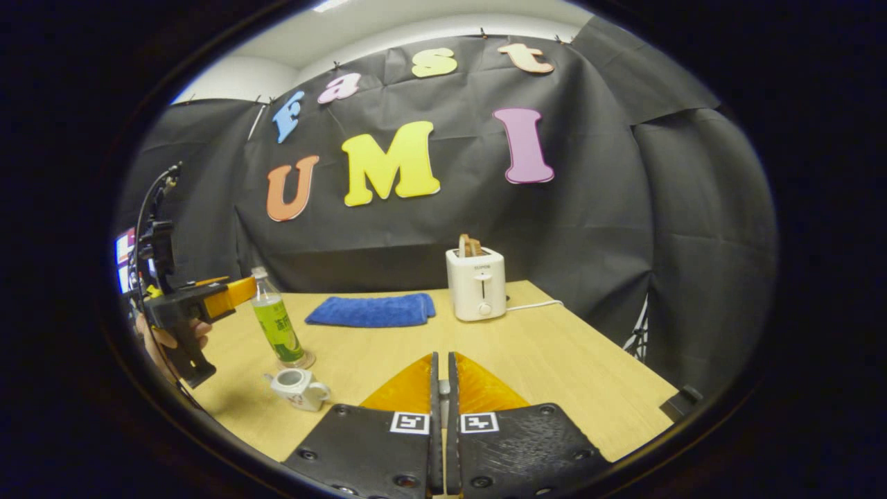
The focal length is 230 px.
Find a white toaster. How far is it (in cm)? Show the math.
Position in the image: (475, 272)
Edge pixels: (448, 286), (504, 282)
Size in the image = √((504 − 448)² + (286 − 282)²) = 56 px
True size ≈ 12.3 cm
Depth = focal length × true size ÷ size in the image = 230 × 12.3 ÷ 56 = 50.5 cm
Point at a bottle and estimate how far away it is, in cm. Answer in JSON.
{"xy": [269, 307], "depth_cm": 27.9}
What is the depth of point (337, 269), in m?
0.768
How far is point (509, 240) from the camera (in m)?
0.658
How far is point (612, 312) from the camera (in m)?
0.600
